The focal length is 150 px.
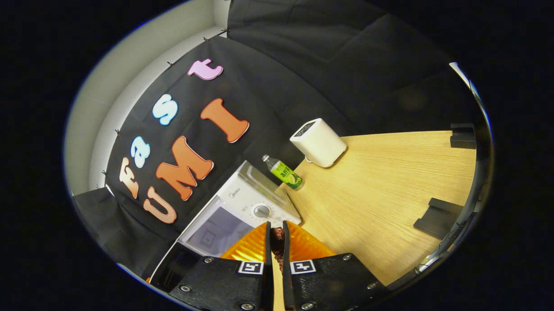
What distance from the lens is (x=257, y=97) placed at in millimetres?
842

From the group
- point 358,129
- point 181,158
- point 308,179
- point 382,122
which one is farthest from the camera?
point 358,129

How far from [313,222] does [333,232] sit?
3.42 inches

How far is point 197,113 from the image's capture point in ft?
2.597

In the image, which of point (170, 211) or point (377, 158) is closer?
point (377, 158)

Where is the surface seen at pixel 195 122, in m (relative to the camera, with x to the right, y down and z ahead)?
(-0.517, -0.236, 0.788)

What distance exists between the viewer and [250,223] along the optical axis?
0.346 m

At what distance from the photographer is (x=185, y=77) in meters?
0.760

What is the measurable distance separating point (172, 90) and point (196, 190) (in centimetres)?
83.9

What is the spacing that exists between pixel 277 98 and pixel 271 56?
398 millimetres

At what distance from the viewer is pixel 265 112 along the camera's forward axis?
85.6 centimetres

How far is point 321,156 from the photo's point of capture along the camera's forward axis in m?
0.498

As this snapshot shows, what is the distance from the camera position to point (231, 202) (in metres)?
0.335

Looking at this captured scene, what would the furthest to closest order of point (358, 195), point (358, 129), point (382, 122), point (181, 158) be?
1. point (358, 129)
2. point (181, 158)
3. point (382, 122)
4. point (358, 195)

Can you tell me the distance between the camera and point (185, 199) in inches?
31.41

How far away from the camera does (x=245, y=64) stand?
0.805m

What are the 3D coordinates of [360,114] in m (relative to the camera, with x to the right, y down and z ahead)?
(0.544, -0.303, 0.794)

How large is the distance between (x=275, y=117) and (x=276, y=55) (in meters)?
0.531

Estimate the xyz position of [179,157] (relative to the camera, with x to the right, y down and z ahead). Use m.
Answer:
(-0.623, 0.015, 0.776)

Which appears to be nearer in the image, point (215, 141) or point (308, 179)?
point (308, 179)

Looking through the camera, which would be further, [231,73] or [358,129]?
[358,129]

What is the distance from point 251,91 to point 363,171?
81.9cm

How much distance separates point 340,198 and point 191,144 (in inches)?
33.75
